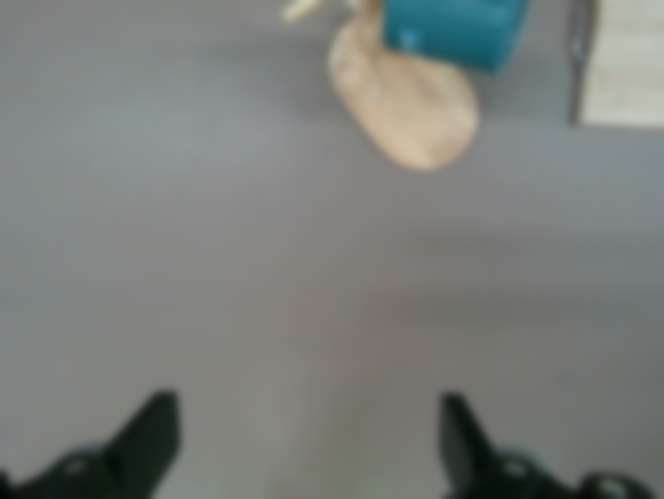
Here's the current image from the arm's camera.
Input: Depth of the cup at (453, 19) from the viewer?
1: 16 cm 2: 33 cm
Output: 2
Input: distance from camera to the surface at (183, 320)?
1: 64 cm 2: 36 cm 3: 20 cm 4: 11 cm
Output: 1
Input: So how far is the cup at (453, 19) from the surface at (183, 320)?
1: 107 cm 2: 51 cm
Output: 2
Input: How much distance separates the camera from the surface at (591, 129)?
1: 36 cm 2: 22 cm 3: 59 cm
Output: 3
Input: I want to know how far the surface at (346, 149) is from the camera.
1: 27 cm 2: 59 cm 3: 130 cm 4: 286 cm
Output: 2
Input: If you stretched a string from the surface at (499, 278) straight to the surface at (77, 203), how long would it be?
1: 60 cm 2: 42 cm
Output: 1
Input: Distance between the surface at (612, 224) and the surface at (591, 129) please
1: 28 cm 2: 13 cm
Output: 2
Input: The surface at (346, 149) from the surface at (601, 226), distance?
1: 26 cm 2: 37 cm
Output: 2
